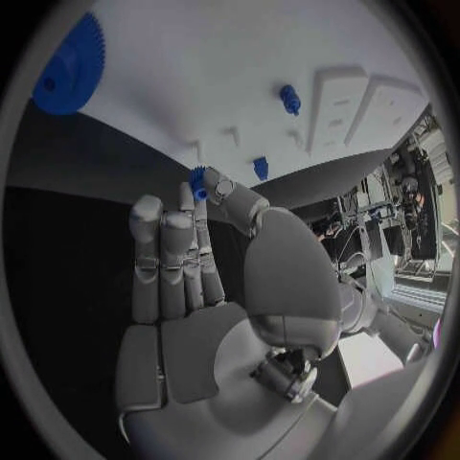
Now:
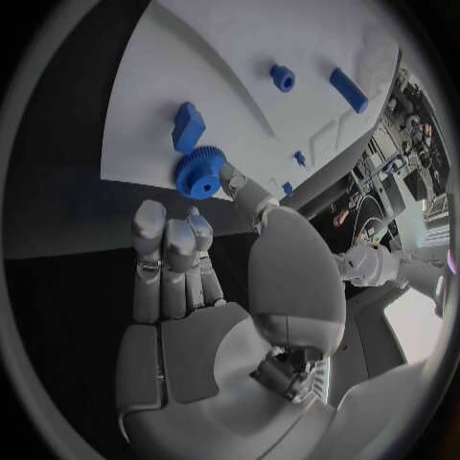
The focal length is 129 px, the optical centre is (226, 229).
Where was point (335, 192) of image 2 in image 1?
[315, 212]
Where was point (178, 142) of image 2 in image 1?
moved
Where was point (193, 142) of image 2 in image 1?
moved
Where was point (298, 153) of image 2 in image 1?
[288, 89]
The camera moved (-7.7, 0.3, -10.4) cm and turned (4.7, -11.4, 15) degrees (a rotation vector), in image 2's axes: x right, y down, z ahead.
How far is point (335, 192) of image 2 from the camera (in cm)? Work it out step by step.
In image 1: (315, 212)
Lens distortion: too large to triangulate
Depth by eye ~ 112.1 cm
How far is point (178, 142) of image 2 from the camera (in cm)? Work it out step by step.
In image 1: it moved, so can't triangulate
Depth by eye ~ 7.0 cm
